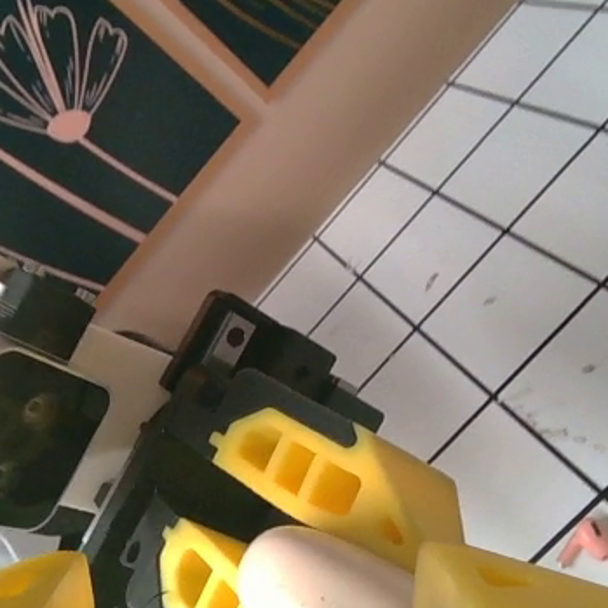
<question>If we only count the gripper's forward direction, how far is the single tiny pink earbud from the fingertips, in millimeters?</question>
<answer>205</answer>
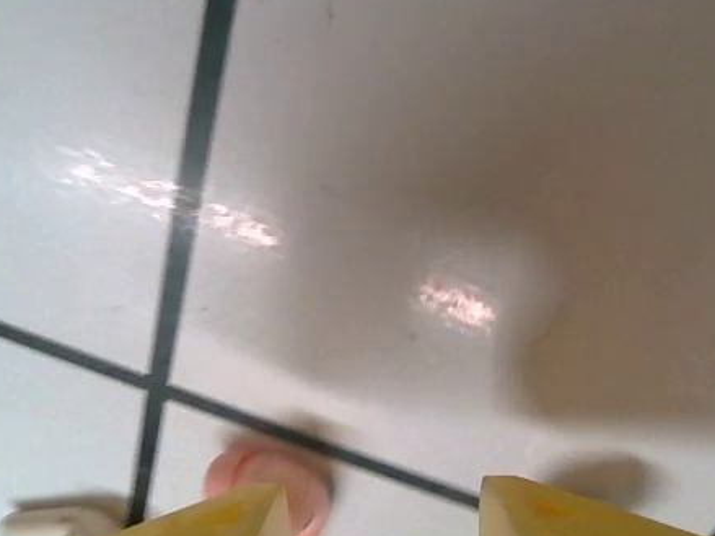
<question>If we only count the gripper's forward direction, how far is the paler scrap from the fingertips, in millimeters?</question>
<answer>29</answer>
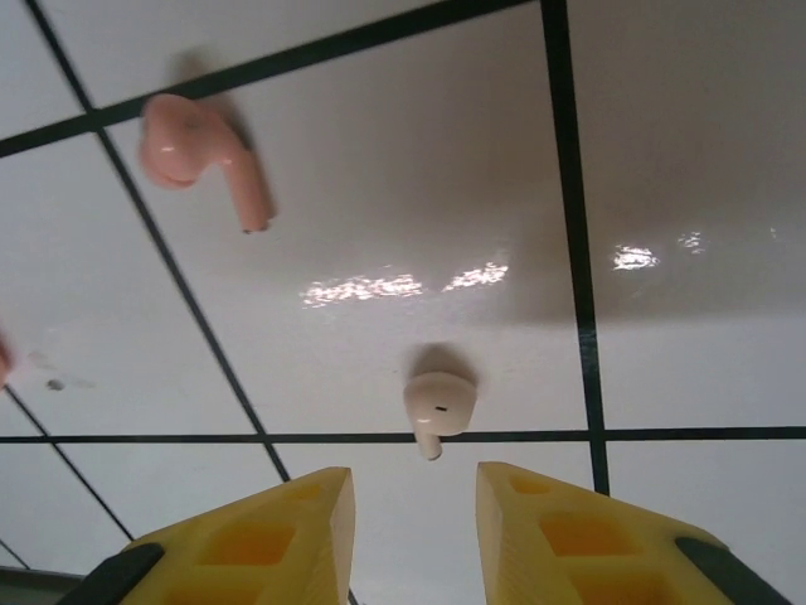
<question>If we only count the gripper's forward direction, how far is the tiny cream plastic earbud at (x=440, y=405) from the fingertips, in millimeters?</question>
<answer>30</answer>
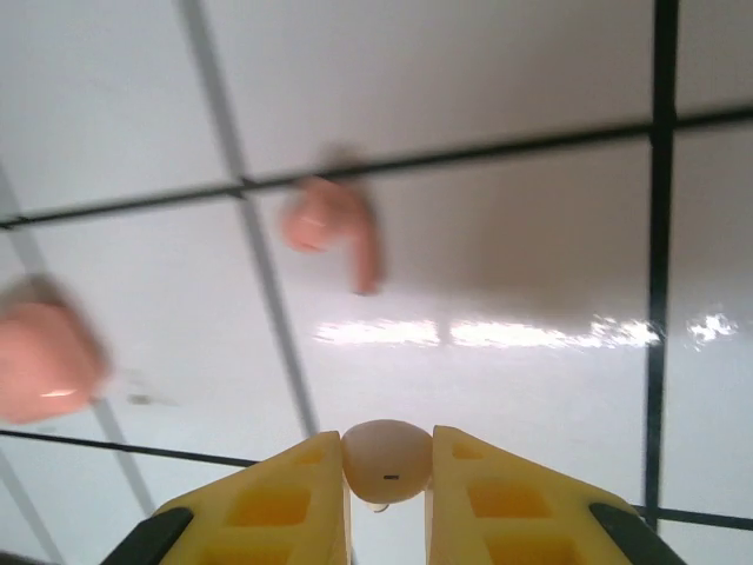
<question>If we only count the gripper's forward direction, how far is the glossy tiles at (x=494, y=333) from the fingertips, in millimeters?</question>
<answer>34</answer>
